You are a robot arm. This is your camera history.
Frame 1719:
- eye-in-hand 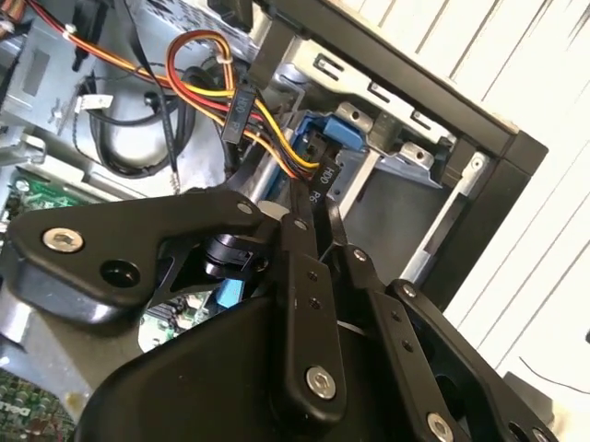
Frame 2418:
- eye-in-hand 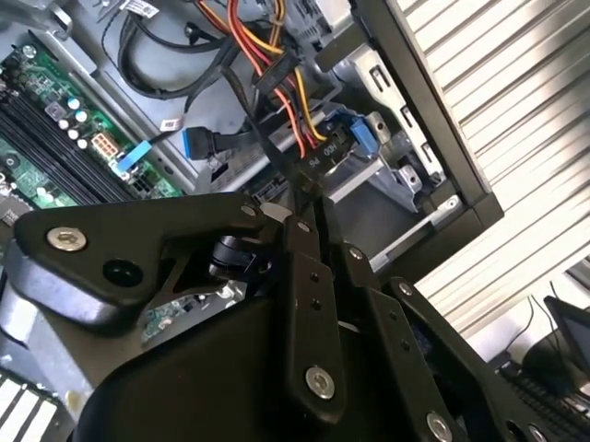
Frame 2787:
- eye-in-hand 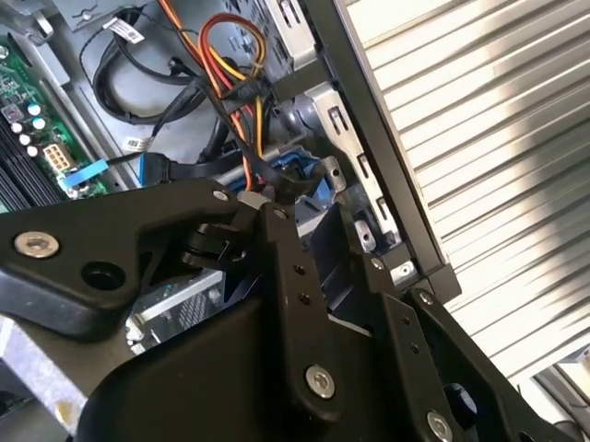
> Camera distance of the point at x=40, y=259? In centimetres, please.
6.2
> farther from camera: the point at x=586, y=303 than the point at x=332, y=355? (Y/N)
Y
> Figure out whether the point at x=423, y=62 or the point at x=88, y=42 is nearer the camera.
point at x=88, y=42
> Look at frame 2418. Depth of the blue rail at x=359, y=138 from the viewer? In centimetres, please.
18.9
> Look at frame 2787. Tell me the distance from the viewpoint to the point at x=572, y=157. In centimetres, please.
39.2
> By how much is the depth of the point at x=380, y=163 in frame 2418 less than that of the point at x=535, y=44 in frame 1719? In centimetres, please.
13.3
